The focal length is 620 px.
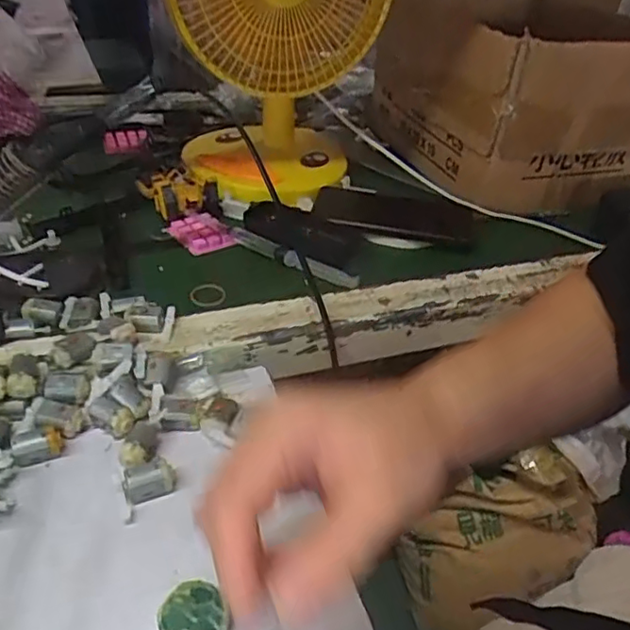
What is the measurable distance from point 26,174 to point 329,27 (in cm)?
32.4

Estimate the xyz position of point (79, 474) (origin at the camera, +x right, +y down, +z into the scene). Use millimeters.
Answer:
(-144, 98, 379)

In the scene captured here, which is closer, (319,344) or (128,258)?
(319,344)

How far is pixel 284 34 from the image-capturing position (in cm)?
58.7

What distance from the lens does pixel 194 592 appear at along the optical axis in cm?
30.7

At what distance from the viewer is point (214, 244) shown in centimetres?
59.1

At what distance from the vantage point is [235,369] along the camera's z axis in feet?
1.518

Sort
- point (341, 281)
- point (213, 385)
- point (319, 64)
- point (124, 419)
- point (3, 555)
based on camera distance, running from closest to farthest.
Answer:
point (3, 555) < point (124, 419) < point (213, 385) < point (341, 281) < point (319, 64)

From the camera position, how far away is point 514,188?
0.657m

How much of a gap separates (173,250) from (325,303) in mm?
171

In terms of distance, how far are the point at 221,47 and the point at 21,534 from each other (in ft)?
1.451

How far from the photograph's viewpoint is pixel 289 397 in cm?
26.6

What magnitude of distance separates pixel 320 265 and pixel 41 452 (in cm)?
28.2

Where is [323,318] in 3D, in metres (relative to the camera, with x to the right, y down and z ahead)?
(0.007, 0.003, 0.497)

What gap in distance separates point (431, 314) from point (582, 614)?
244 mm

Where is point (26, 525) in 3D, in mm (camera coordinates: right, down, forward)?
(-163, 119, 349)

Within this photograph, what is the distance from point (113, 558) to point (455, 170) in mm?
534

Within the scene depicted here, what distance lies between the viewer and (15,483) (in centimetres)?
37.0

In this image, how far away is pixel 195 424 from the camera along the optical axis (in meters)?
0.404

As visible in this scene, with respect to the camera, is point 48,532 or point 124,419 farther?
point 124,419

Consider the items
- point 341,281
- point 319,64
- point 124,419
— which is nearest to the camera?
point 124,419

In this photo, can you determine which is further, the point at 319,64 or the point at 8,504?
the point at 319,64

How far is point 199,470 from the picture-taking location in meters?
0.385
